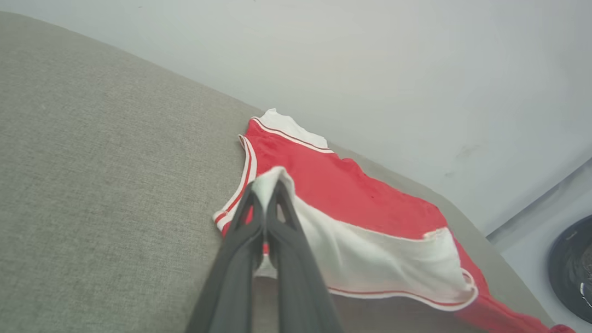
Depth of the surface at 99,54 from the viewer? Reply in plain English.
The surface at 99,54 appears at a camera distance of 360 millimetres.
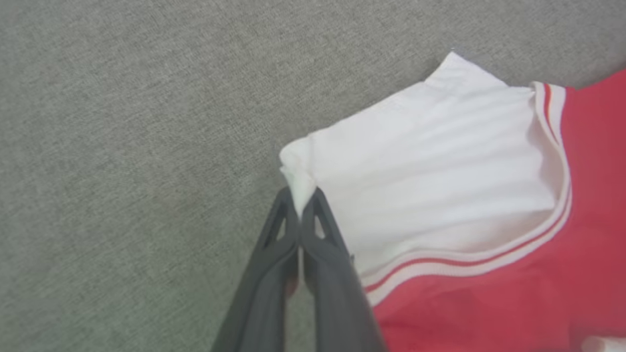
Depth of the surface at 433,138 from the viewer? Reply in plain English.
The surface at 433,138 appears at a camera distance of 163 millimetres.
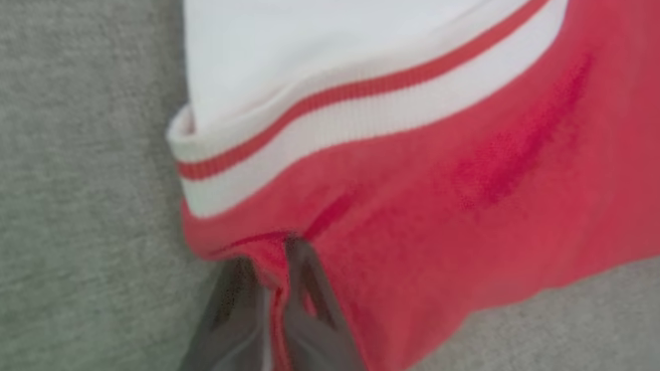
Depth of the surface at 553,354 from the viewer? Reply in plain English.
The surface at 553,354 appears at a camera distance of 125 millimetres.
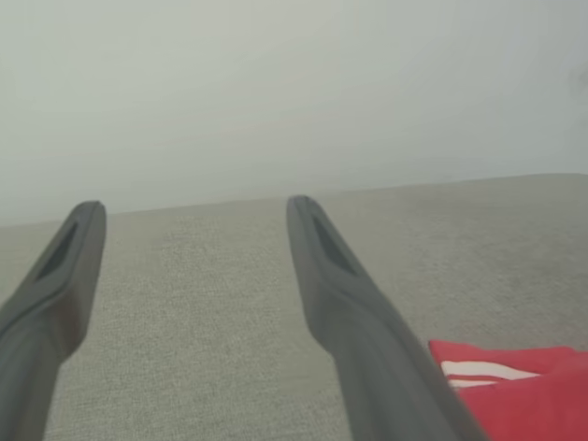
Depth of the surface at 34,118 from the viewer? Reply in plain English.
The surface at 34,118 appears at a camera distance of 563 millimetres.
